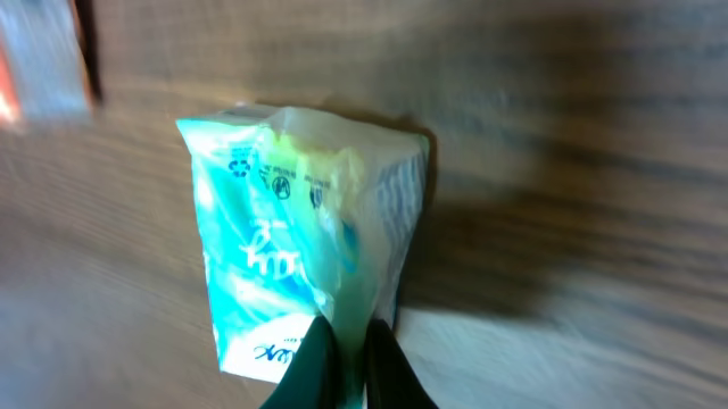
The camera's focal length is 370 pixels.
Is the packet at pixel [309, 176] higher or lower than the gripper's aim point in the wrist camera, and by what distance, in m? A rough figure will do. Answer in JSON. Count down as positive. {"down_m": -0.04}
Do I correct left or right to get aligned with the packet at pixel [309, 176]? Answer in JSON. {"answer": "left"}
